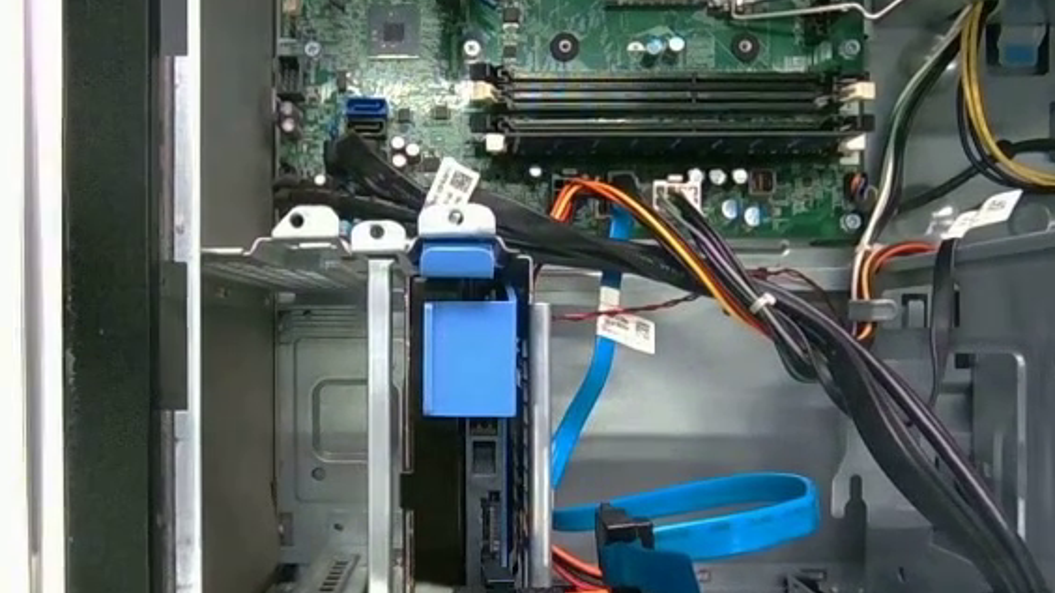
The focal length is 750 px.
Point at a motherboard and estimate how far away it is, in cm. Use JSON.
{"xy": [528, 28], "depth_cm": 31.0}
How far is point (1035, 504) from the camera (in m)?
0.214
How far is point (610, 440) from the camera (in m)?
0.327
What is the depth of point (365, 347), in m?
0.323
